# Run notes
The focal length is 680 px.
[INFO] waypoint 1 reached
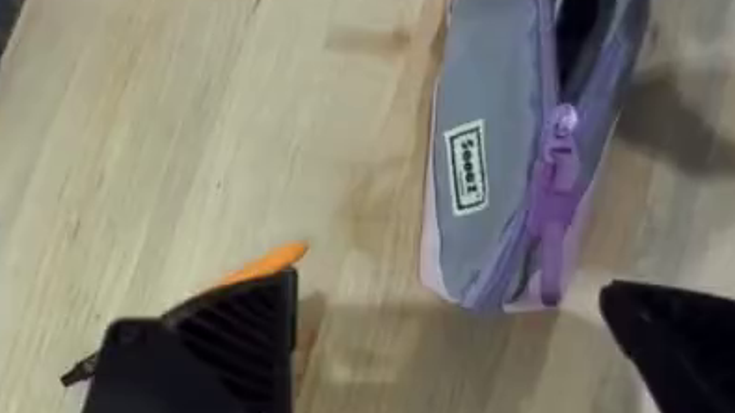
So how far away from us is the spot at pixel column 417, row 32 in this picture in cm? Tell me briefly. It's 38.4 centimetres away.
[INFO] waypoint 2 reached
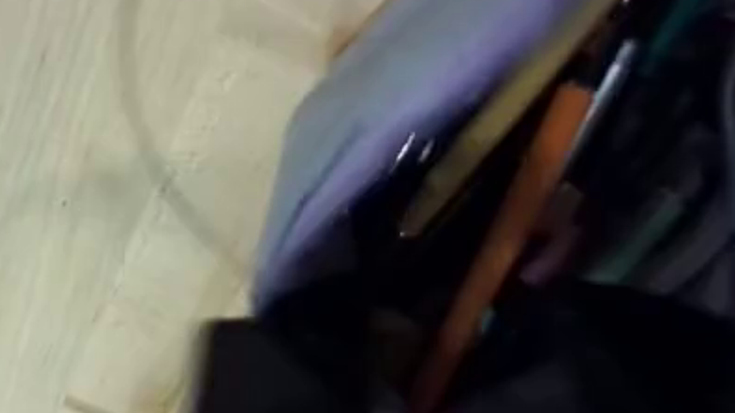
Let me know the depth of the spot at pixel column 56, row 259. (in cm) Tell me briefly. Roughly 27.4 centimetres from the viewpoint.
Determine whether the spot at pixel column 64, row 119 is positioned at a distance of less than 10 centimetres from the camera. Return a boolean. false
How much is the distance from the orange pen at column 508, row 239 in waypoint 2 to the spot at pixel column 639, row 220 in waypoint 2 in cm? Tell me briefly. 4.1 centimetres
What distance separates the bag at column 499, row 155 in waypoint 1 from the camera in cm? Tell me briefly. About 28.4 centimetres from the camera.
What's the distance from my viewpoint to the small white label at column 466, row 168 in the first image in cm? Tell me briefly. Close to 30.2 centimetres.
